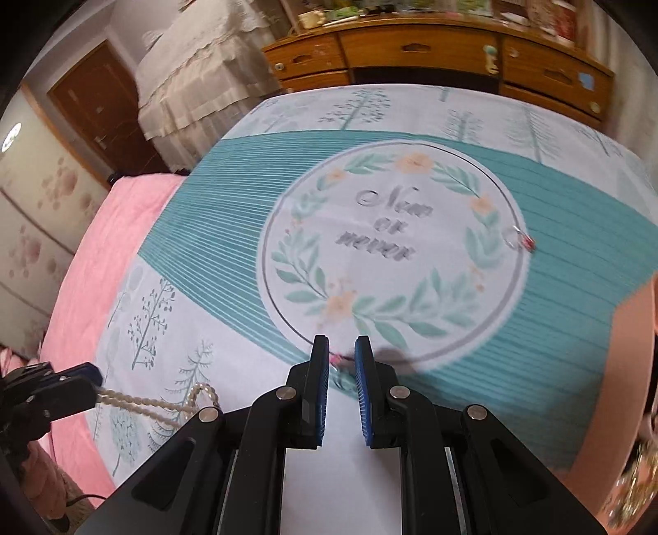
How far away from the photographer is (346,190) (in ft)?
0.656

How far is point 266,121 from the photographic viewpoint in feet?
1.063

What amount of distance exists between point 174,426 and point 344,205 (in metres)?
0.233

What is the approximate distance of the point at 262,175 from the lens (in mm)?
249

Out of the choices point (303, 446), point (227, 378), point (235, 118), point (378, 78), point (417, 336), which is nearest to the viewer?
point (303, 446)

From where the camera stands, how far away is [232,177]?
0.270 metres

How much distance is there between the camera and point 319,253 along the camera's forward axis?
0.179 metres

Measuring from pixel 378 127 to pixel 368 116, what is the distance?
0.034m

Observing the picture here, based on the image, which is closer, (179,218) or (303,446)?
(303,446)

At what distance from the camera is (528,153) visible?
0.165m

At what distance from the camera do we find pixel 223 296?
190mm

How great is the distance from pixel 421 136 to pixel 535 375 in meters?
0.223

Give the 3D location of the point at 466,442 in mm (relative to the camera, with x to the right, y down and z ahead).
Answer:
(39, 49, 59)

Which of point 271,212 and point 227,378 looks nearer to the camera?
point 227,378

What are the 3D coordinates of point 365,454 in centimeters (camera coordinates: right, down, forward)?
(1.4, 9.3, 11.4)

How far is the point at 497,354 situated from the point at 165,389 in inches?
9.99

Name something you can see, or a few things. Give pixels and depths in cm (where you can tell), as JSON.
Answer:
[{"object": "pink blanket", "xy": [95, 255]}, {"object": "pearl necklace", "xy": [165, 405]}, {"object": "bed", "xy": [198, 338], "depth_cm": 18.1}, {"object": "red bead", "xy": [530, 243], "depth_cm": 13.0}, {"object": "pink tray", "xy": [625, 371]}]

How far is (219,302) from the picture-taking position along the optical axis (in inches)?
7.43
